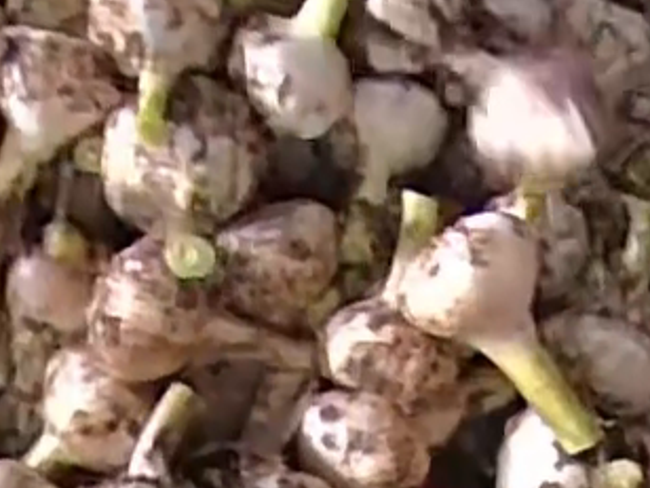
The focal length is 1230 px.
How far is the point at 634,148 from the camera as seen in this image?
526 millimetres

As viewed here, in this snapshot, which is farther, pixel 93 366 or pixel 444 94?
pixel 444 94

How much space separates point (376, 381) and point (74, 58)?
16.0cm

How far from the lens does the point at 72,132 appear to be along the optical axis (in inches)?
17.98

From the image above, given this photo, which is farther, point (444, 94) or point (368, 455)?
point (444, 94)

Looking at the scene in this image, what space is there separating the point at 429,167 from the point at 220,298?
0.111 m

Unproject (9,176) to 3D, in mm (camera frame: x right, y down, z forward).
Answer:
(-114, -25, 448)

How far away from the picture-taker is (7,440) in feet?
1.619

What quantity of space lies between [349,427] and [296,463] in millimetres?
33

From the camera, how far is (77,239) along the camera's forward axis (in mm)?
470

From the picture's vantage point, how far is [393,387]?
1.449 feet

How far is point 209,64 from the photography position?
464 mm

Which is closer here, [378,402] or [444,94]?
[378,402]

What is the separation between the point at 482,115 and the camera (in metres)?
0.468

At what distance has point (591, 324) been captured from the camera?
461mm

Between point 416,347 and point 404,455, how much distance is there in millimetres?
42

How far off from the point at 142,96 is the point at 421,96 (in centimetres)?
12.0

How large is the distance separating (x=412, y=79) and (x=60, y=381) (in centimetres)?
18.2

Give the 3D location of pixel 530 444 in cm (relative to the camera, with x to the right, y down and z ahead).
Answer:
(7.7, 7.5, 45.7)

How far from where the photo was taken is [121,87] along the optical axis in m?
0.450

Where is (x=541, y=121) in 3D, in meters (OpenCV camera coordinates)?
(0.081, -0.046, 0.459)
